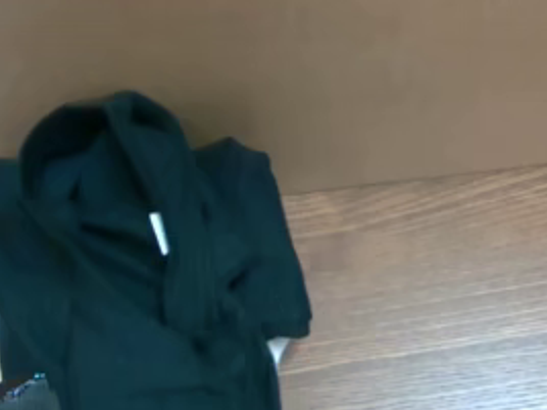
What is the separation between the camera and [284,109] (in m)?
0.500

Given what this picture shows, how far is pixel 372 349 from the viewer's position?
0.546 m

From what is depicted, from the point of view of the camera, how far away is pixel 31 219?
444mm

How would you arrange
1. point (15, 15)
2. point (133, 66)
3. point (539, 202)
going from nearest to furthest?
point (15, 15) < point (133, 66) < point (539, 202)

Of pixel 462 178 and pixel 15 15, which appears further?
pixel 462 178

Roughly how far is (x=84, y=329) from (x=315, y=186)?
0.262 metres

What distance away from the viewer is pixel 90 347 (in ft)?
1.346

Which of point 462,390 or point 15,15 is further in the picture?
point 462,390

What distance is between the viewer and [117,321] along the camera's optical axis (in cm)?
41.4

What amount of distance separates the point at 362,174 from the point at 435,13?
210 mm

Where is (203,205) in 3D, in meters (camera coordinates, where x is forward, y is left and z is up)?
(0.454, 0.045, 0.000)

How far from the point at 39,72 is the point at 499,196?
0.400 meters

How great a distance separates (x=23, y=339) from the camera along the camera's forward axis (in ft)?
1.408

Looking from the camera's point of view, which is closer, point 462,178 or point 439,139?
point 439,139

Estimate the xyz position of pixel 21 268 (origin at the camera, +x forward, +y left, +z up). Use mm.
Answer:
(449, 156, -39)

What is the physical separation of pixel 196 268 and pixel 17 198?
0.409 ft

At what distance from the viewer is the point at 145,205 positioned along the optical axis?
0.437m

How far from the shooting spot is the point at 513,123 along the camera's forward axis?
54.1 cm

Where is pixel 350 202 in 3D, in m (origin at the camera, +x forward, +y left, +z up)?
(0.618, -0.073, 0.002)

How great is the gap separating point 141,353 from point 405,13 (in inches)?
10.37

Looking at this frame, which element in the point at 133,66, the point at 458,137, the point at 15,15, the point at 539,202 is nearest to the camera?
the point at 15,15

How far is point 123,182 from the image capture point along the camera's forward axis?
450 mm

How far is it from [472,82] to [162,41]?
22.7cm
